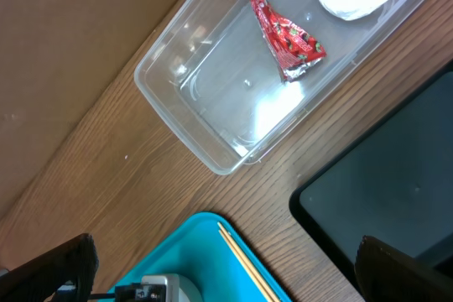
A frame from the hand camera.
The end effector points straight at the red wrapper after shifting 0.096 m right and 0.042 m up.
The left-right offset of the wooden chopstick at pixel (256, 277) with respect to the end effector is 0.046 m right.
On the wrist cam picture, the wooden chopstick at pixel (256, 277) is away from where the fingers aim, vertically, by 0.272 m down.
